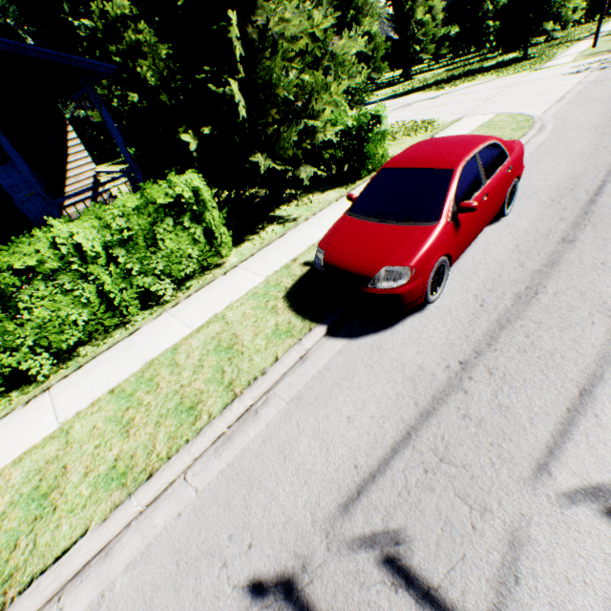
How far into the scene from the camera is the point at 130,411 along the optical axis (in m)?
4.22

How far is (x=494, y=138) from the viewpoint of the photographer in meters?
5.14

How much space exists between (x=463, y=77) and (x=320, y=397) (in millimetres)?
28530

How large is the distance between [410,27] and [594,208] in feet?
111

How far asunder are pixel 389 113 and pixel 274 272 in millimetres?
17502

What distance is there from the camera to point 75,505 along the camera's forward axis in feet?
10.9

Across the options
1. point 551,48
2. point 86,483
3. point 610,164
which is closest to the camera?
point 86,483

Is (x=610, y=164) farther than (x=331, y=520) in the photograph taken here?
Yes

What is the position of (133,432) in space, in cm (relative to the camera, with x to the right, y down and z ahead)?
(-221, 164, 392)

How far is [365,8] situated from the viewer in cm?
2202

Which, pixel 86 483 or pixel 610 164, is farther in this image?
pixel 610 164

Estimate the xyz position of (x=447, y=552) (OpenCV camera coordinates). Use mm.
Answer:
(1103, 1920, 2377)

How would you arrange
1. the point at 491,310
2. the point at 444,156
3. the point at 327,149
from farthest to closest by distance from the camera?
the point at 327,149, the point at 444,156, the point at 491,310

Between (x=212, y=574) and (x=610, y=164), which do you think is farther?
(x=610, y=164)

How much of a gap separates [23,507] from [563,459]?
5.59m

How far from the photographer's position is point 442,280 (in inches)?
183

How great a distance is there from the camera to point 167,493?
10.9 ft

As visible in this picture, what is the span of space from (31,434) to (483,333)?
639 cm

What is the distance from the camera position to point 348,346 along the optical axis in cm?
436

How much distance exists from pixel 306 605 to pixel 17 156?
10.8m

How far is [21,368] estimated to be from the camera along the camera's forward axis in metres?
5.13

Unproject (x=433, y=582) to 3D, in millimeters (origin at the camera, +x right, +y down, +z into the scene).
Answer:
(951, 2053, 2262)

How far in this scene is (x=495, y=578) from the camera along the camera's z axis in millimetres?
2203
